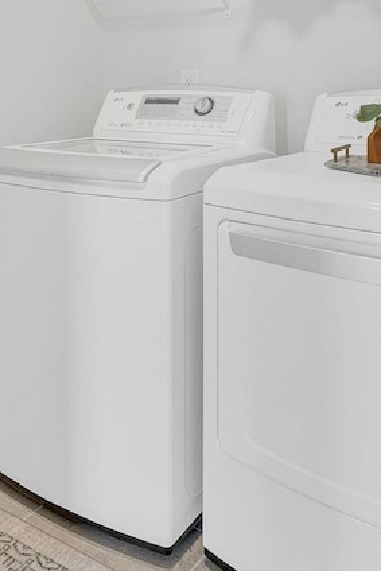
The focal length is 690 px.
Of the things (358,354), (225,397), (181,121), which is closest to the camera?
(358,354)

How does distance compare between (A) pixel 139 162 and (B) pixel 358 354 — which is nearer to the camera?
(B) pixel 358 354

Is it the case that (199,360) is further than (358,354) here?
Yes

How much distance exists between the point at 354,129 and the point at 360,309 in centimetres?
79

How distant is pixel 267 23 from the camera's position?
7.23 feet

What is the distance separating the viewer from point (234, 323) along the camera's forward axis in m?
1.51

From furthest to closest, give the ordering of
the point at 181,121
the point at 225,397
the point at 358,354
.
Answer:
the point at 181,121
the point at 225,397
the point at 358,354

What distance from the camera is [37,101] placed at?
2.37 m

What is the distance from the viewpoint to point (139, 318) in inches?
63.6

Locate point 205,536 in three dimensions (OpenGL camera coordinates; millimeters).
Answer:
(32, -574, -1702)

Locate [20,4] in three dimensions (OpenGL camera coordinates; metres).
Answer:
(-0.58, 0.96, -2.23)

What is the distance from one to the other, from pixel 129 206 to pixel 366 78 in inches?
37.1

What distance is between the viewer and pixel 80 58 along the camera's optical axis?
2.52 m

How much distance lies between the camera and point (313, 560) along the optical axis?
4.87 feet

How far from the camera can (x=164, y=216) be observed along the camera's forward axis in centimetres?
153

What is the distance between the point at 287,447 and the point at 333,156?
29.2 inches

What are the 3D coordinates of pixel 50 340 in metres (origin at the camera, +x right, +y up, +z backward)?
(-0.36, -0.13, -1.78)

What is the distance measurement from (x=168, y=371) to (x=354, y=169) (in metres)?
0.62

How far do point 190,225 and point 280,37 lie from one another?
938 mm

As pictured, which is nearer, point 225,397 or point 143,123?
point 225,397

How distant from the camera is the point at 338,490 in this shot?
4.61ft

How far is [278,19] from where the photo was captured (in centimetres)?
218

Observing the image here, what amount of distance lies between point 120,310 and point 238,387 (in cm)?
33
